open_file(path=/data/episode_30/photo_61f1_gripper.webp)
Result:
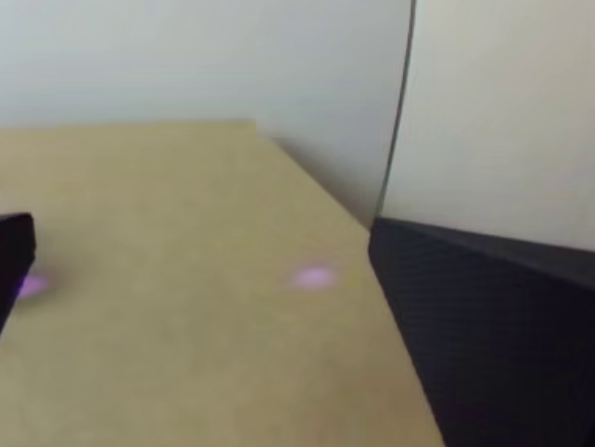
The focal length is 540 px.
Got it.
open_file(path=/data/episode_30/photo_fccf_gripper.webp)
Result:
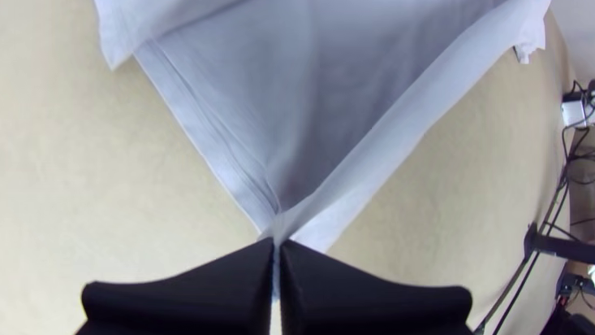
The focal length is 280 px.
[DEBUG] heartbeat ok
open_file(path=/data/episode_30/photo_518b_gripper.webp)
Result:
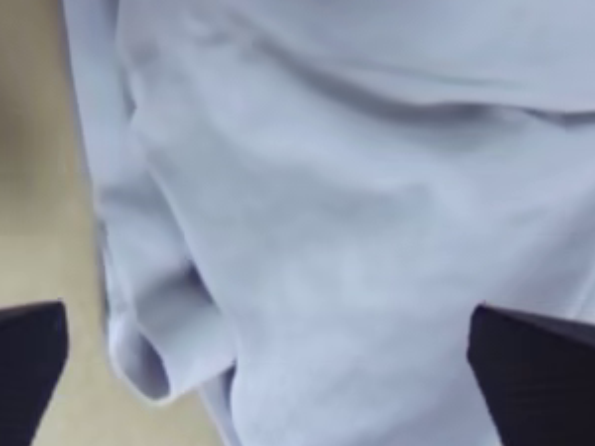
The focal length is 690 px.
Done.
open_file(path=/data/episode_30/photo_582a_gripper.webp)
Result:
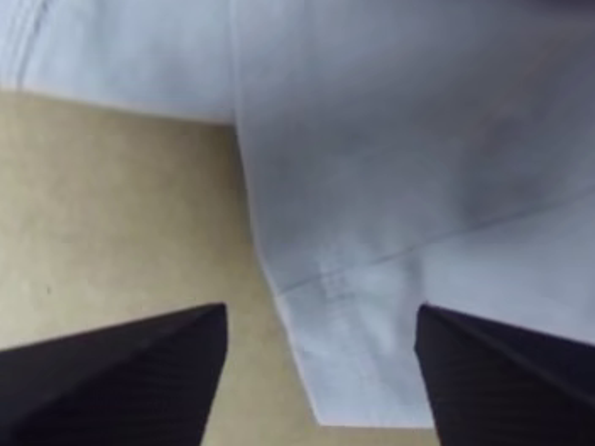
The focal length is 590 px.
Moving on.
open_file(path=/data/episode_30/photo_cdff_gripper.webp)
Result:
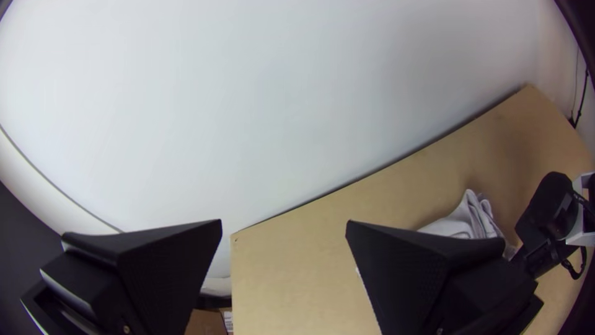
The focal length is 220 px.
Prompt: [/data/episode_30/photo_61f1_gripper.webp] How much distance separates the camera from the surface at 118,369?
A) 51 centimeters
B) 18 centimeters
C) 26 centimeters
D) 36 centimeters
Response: C)

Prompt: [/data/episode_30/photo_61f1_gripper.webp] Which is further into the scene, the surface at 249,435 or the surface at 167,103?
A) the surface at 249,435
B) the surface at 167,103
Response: B)

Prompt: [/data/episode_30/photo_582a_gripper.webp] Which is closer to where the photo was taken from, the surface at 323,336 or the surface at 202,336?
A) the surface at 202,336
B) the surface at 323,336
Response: A)

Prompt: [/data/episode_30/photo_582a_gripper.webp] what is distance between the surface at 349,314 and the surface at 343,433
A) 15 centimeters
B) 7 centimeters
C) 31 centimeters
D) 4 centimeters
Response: D)

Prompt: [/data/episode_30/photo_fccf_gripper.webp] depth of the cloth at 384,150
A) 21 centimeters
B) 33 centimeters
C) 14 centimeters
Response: A)

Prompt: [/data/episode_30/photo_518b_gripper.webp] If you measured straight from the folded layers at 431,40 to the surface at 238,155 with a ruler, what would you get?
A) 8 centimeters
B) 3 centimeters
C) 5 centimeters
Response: A)

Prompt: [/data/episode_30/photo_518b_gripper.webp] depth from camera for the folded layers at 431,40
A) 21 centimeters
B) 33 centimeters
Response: A)

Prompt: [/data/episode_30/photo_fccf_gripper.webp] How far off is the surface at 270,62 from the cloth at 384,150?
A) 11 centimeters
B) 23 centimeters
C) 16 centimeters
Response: A)

